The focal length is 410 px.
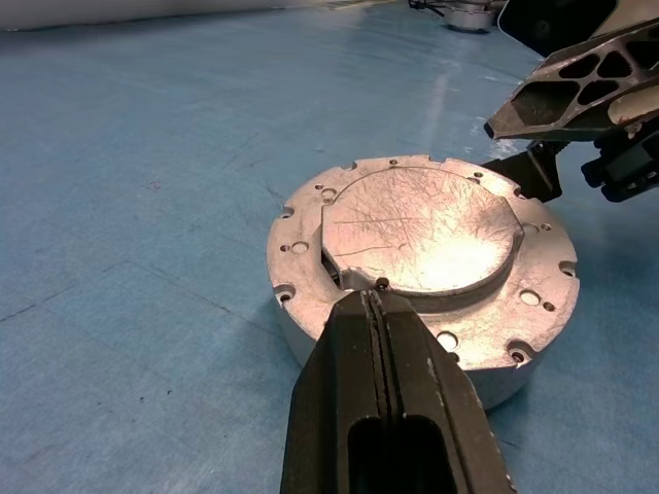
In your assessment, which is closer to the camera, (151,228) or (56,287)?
(56,287)

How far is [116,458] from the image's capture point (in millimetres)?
103

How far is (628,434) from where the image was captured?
0.400 feet

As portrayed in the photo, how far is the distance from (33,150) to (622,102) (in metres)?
0.282

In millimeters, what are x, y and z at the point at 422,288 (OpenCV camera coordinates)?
(24, 9, 105)

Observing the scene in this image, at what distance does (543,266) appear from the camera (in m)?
0.118

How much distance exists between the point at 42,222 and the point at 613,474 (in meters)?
0.230

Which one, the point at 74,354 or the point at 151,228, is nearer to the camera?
the point at 74,354

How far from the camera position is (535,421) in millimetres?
122

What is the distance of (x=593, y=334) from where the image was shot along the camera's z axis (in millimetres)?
153

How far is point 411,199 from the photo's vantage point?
131 millimetres

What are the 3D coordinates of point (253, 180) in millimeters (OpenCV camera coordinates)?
(-43, -42, 226)

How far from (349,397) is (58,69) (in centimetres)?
42.5

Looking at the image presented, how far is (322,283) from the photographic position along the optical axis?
0.115 metres

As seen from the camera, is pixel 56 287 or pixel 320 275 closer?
pixel 320 275

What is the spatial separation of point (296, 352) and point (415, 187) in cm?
6.6

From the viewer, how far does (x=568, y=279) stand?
11.5cm
